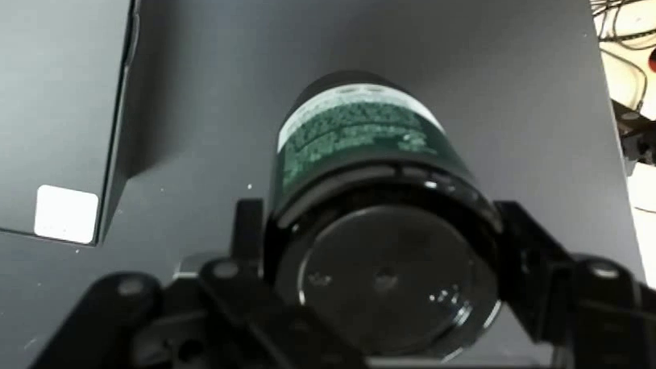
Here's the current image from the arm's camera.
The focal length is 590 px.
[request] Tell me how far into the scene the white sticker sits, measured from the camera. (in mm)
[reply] 272
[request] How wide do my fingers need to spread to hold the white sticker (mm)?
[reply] 28
